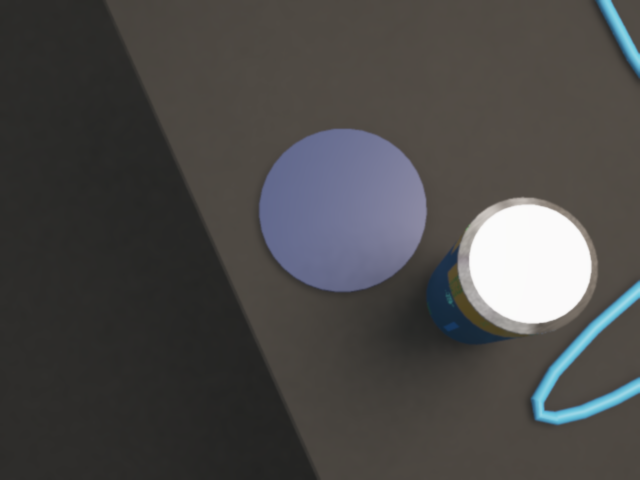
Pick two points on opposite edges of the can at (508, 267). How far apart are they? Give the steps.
Real size ~ 5.2 cm
Endpoints: (497, 203), (521, 336)
Apparent size = sqrt((521 - 497)**2 + (336 - 203)**2) = 135 px
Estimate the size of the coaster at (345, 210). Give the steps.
Real size ~ 9.7 cm
Endpoints: (260, 210), (425, 210)
Apparent size = 425 - 260 = 165 px
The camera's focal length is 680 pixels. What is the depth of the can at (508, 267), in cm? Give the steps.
Depth = focal length * real size / apparent size = 680 * 5.2 / 135 = 26.2 cm
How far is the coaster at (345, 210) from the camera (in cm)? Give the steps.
Depth = focal length * real size / apparent size = 680 * 9.7 / 165 = 40.0 cm
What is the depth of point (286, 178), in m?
0.41
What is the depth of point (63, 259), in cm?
107.0
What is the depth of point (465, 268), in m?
0.26
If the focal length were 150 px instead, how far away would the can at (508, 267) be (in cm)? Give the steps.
Depth = focal length * real size / apparent size = 150 * 5.2 / 135 = 5.8 cm
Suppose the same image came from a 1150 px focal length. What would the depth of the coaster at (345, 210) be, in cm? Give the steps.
Depth = focal length * real size / apparent size = 1150 * 9.7 / 165 = 67.6 cm
